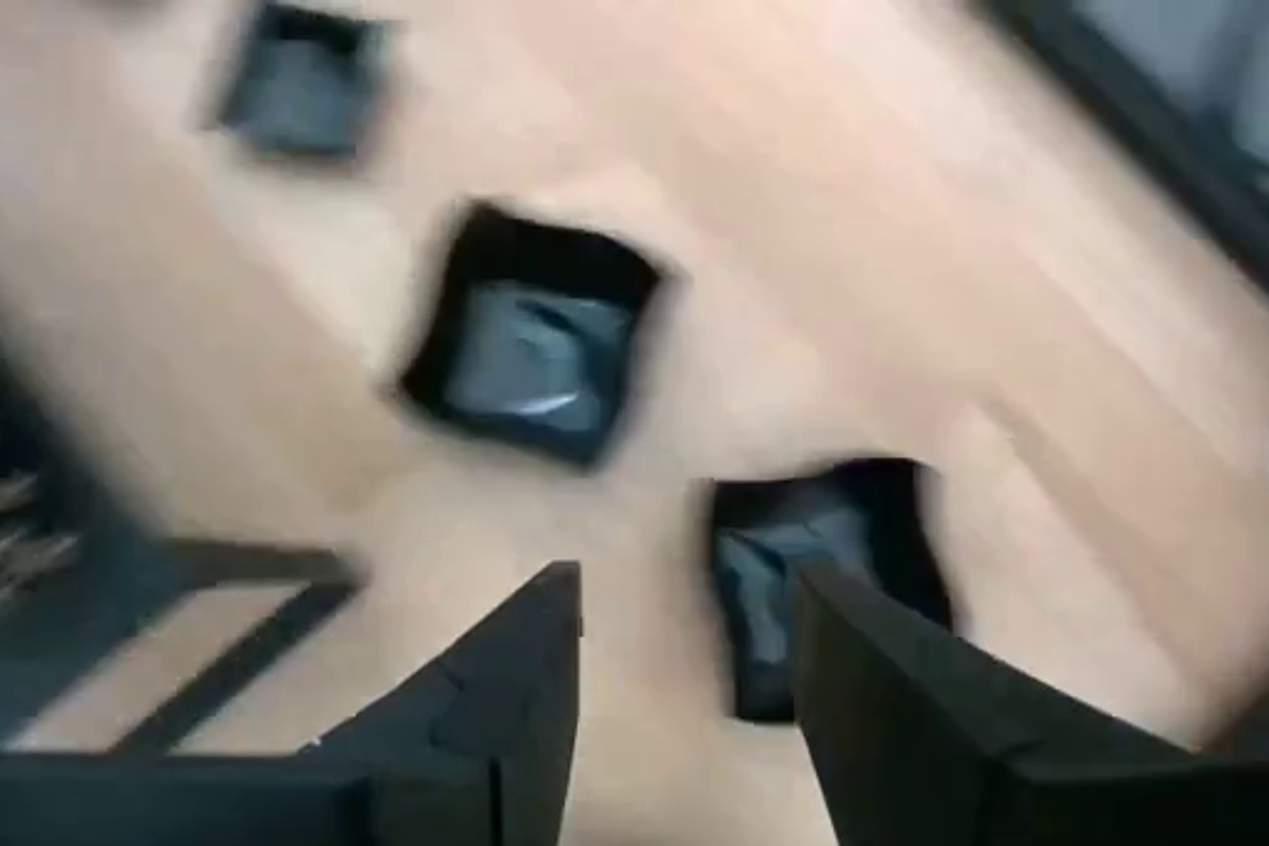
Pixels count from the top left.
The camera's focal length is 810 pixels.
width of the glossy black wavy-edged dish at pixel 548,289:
82 mm
